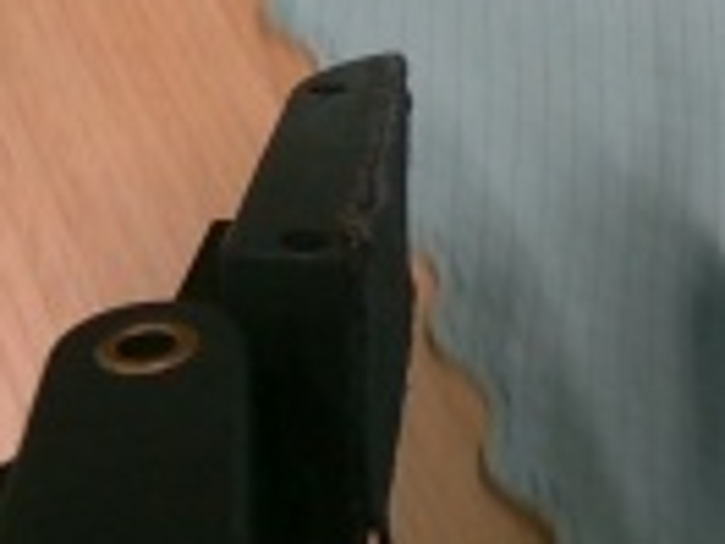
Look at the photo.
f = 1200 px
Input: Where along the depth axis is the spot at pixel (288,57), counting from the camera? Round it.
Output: Roughly 13 cm
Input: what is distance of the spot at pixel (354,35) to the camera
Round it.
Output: Roughly 13 cm
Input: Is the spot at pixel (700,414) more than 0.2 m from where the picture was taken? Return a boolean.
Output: False
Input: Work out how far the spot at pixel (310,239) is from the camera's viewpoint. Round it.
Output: Roughly 7 cm
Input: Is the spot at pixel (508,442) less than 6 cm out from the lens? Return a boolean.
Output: False
